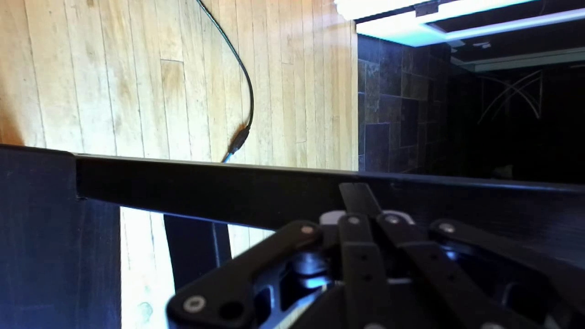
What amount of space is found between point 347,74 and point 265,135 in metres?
0.582

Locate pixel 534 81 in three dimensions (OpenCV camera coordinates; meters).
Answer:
(3.047, -1.097, 4.279)

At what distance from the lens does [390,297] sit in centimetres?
8.1

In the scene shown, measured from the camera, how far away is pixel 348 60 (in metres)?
1.475

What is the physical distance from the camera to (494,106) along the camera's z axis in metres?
4.575

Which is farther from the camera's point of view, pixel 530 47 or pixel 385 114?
pixel 530 47

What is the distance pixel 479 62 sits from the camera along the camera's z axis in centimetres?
408.1

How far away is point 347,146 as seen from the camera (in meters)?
1.518

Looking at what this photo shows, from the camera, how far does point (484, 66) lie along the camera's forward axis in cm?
428.6

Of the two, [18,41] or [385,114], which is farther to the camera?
[385,114]

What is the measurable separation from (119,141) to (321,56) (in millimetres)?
841

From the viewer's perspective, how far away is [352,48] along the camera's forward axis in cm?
149.2

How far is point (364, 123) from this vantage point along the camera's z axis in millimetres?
1653

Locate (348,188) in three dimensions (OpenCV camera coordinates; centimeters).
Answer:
(2.5, 1.0, 15.7)

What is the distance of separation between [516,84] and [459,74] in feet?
4.459

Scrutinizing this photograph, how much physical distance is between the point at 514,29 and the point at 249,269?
2163 millimetres

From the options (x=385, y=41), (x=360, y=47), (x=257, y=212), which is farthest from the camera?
(x=385, y=41)
